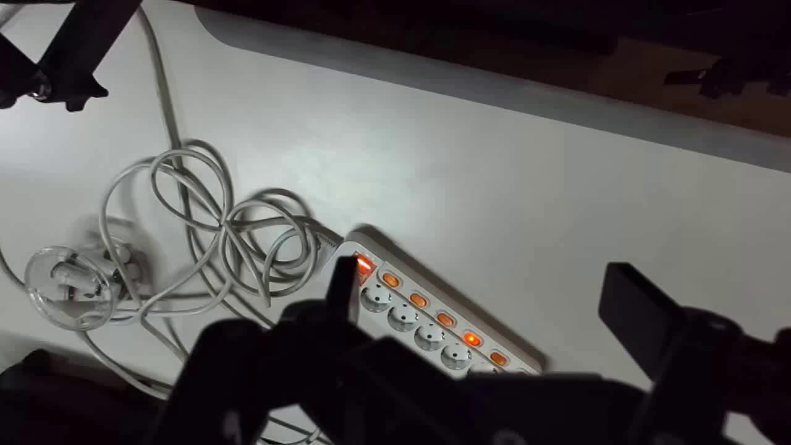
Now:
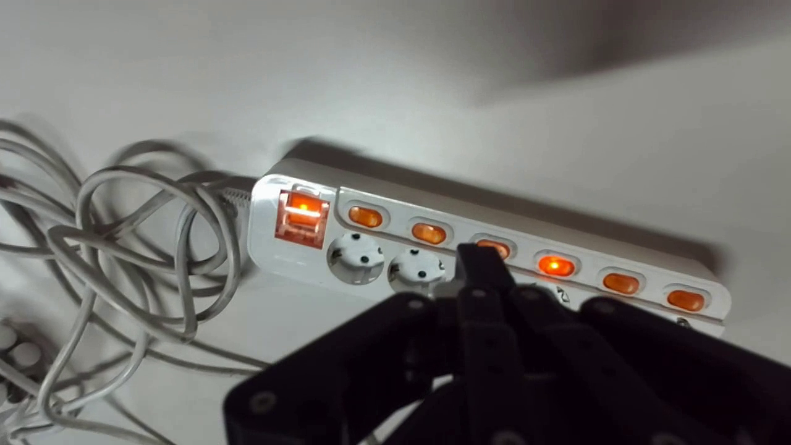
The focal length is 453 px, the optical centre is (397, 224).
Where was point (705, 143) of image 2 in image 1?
[559, 307]
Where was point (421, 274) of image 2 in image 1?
[403, 317]
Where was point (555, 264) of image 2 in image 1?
[471, 338]
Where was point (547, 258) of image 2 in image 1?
[469, 333]
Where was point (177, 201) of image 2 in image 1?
[287, 226]
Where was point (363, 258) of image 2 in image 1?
[376, 298]
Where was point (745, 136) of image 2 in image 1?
[577, 312]
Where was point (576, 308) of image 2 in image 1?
[473, 363]
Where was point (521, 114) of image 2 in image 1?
[483, 260]
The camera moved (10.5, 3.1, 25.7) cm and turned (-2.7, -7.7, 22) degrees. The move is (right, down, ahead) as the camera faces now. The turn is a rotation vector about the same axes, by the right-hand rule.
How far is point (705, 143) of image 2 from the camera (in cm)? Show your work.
In image 1: (559, 307)
Lens distortion: small
Corrected for the turn = (559, 307) rotated by (2.7, 7.7, -22) degrees = (646, 208)
Shift in y = 208 - 143 = 65 px
Pixels from centre = 208 - 224 = -16 px
Depth = (focal length × move down - pixels from centre × move ahead) / shift = (453 × 3.1 - (-16) × 25.7) / 65 = (1404.3 - (-411.2)) / 65 = 1815.5 / 65 = 27.9 cm
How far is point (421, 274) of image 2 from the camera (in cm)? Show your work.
In image 1: (403, 317)
Lens distortion: small
Corrected for the turn = (403, 317) rotated by (2.7, 7.7, -22) degrees = (493, 276)
Shift in x = 493 - 421 = 72 px
Pixels from centre = 493 - 397 = 96 px
Depth = (focal length × move right - pixels from centre × move ahead) / shift = (453 × 10.5 - 96 × 25.7) / 72 = (4756.5 - 2467.2) / 72 = 2289.3 / 72 = 31.8 cm
